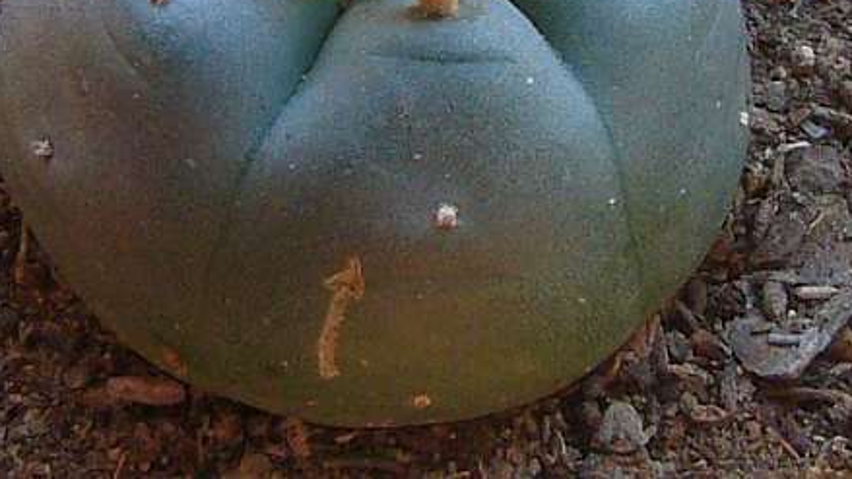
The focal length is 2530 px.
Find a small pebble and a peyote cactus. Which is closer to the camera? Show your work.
Small pebble: pixel (146, 390), depth ≈ 21.6 cm
Peyote cactus: pixel (369, 70), depth ≈ 18.8 cm
Compare the depths: 18.8 < 21.6
Closer to the camera: peyote cactus
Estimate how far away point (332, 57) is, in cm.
19.1
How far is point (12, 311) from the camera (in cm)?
22.4
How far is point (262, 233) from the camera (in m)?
0.188
